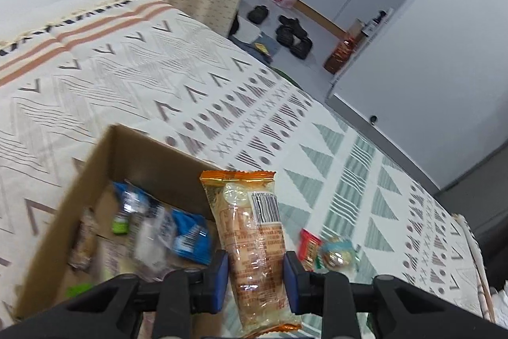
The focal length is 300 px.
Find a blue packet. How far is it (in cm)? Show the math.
Pixel: (190, 236)
Endpoints: (174, 237), (209, 236)
Span in the image = √((209 - 174)² + (237 - 236)²) = 35 px
Physical span ≈ 3.7 cm
Distance from the camera = focal length · physical span / span in the image = 300 · 3.7 / 35 = 31.7 cm
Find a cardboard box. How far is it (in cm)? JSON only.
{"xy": [73, 197], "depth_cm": 21.7}
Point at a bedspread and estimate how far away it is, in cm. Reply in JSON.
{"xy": [61, 93], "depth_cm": 36.0}
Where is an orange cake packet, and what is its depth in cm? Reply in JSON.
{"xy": [254, 244], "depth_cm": 14.7}
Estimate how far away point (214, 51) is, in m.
0.589
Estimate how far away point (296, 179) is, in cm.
48.5
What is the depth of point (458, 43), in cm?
108.2
